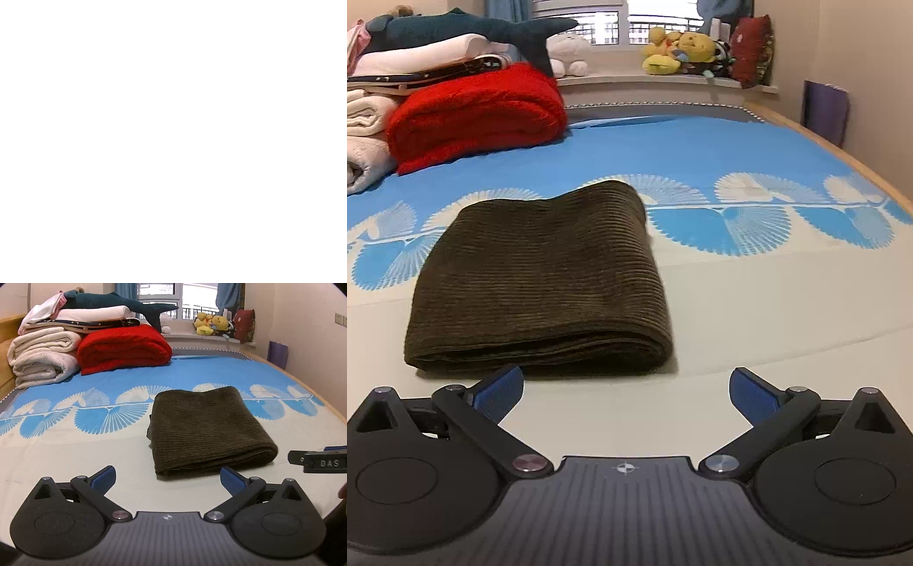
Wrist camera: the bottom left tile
Question: please estimate depth for the point at (174,385)
[m]
Answer: 0.820m.

Question: How much distance separates the camera from the red blanket @ (123,348) (m)?
Answer: 0.935m.

Question: Can you tell how far the bed sheet @ (64,448) is from the camera (m)?
Answer: 0.457m.

